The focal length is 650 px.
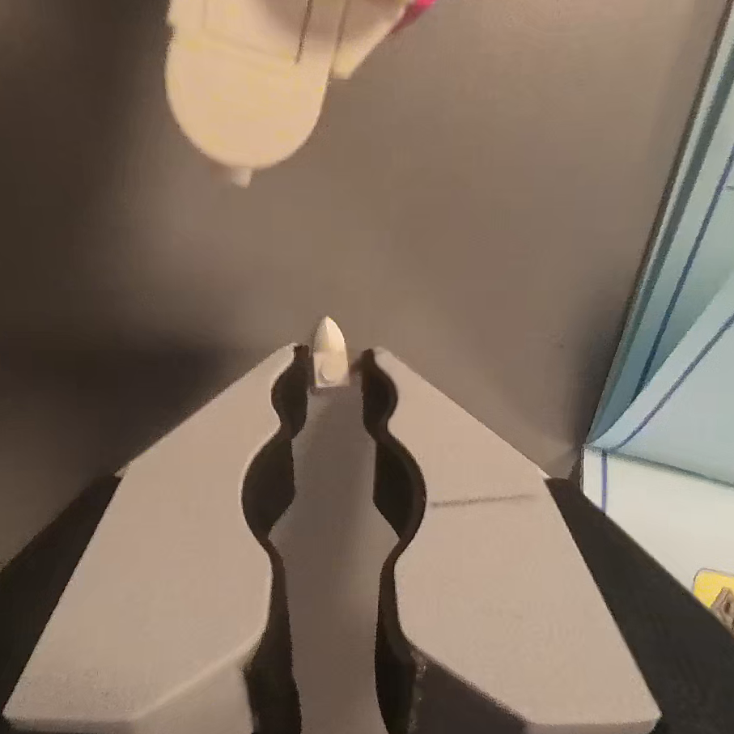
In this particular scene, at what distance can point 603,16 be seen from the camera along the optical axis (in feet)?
0.501

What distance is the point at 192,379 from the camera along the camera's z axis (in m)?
0.154

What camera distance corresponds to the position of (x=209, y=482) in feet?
0.305

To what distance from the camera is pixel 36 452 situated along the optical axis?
0.152 m

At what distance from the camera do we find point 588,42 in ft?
0.503

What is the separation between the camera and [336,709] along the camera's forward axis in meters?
0.167

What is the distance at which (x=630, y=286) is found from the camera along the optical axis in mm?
161

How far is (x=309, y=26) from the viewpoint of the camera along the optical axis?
0.067 meters

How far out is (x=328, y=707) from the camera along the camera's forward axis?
6.58 inches
